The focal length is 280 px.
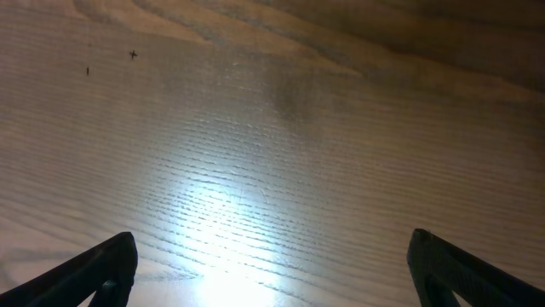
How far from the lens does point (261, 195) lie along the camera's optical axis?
0.208 meters

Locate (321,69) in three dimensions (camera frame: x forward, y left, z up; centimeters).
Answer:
(18.9, -3.5, 5.7)

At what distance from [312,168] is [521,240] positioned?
0.158m

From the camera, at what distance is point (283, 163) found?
0.202 metres

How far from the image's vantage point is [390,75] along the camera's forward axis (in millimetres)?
185

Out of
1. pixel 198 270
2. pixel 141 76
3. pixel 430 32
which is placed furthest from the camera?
pixel 198 270

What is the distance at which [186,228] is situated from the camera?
218mm

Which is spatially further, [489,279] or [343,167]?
[343,167]

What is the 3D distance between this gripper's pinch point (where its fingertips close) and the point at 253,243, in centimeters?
12.6

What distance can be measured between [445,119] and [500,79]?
0.135 ft

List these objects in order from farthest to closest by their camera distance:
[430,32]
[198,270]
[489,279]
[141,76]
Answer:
[198,270]
[141,76]
[430,32]
[489,279]

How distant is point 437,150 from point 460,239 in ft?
0.227

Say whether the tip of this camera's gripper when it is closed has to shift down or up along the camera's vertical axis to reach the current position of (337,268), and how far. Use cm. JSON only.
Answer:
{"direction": "down", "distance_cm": 5.4}

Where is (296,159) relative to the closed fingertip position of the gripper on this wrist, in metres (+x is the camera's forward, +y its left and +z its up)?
(0.106, -0.020, 0.029)

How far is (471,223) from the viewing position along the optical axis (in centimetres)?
19.7

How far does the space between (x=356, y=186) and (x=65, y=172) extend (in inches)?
8.95

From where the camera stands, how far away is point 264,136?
0.200m

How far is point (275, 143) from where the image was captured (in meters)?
0.200

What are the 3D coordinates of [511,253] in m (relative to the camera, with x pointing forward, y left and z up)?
(0.199, -0.175, -0.073)

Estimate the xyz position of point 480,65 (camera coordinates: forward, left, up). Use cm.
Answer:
(17.9, -13.8, 5.7)

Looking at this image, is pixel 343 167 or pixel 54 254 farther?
pixel 54 254

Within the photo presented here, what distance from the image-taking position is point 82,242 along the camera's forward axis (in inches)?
9.04

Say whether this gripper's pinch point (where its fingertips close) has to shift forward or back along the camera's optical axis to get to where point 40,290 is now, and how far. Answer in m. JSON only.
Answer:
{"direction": "back", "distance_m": 0.036}

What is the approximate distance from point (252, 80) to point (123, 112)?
0.100m

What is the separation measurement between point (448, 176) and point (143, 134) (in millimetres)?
224

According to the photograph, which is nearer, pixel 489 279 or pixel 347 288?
pixel 489 279

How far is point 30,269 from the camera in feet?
0.784
